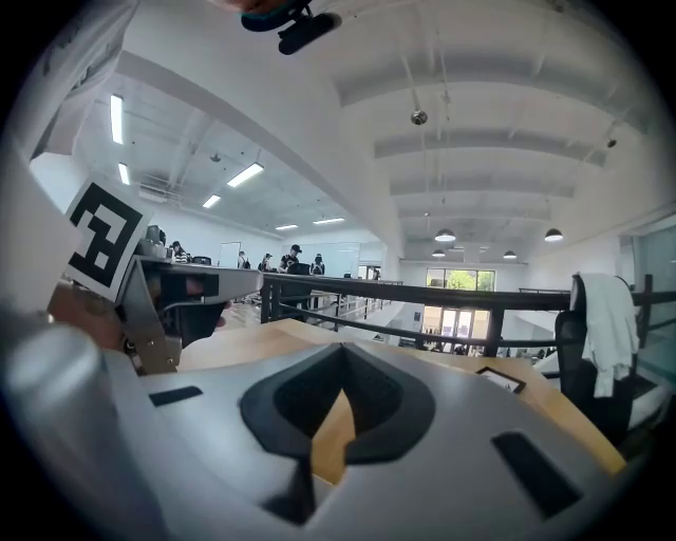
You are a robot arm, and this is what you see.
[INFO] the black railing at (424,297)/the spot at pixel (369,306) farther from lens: The spot at pixel (369,306)
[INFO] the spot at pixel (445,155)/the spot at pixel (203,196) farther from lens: The spot at pixel (203,196)
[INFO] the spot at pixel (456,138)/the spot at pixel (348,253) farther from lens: The spot at pixel (348,253)
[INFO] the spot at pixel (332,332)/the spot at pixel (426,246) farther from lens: The spot at pixel (426,246)
